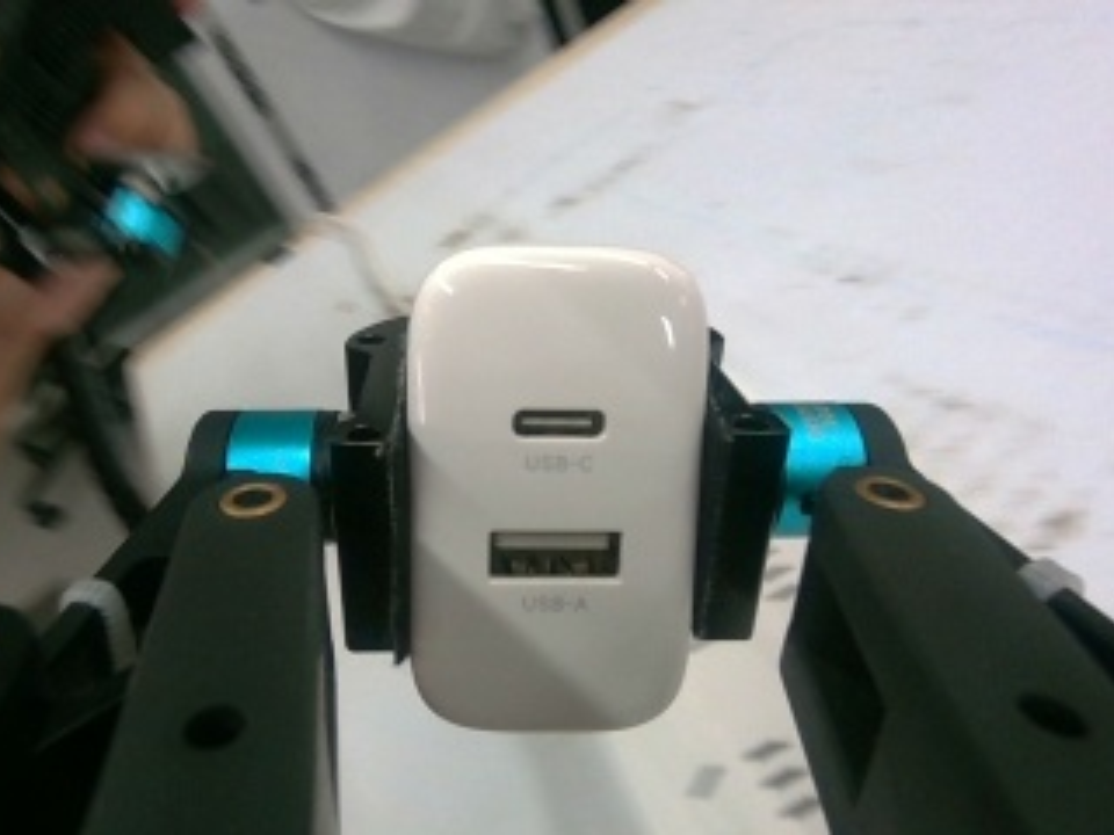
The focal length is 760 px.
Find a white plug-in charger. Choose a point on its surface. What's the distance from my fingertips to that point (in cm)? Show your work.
Where the fingertips would meet: pixel (525, 460), depth ≈ 11.2 cm
White plug-in charger: pixel (555, 356), depth ≈ 8.8 cm
Forward = object depth − fingertip depth = 8.8 − 11.2 = -2.4 cm
Right of the fingertips ≈ 0.2 cm
Down from the fingertips ≈ -1.3 cm
Total distance = √(forward² + right² + down²) = √((-2.4)² + 0.2² + (-1.3)²) = 2.7 cm
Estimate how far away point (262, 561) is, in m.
0.066
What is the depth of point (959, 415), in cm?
22.7
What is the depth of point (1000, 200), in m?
0.281
